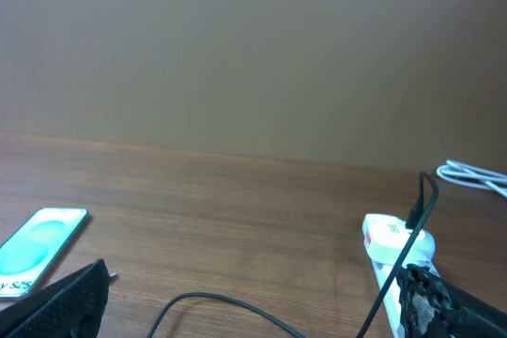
1. Compute the distance between the fingertips and the phone near (7, 277). Measure in m.
0.338 m
